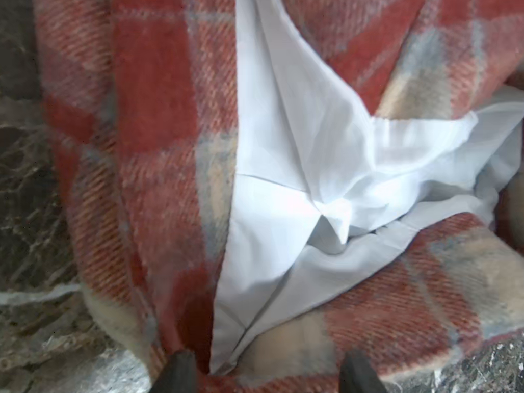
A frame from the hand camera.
1. In its own camera frame, must the tool tip rise or drop to point straight at the cloth at (x=428, y=21)?
[A] down
[B] up
B
2. How far to the side of the end effector does the cloth at (x=428, y=21) lie?
[A] right: 0.048 m
[B] left: 0.048 m
A
3. Advance the TCP 0.075 m along its approach direction: would it remain short of the cloth at (x=428, y=21)?
[A] Yes
[B] No
B
